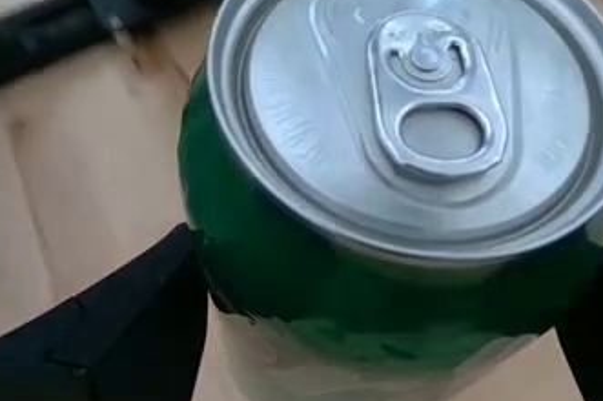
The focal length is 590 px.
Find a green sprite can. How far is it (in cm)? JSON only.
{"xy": [405, 152], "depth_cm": 7.1}
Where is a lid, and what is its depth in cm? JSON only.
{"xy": [427, 97], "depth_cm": 7.5}
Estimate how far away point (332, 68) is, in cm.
7.9
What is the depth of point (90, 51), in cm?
49.4
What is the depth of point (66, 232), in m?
0.38
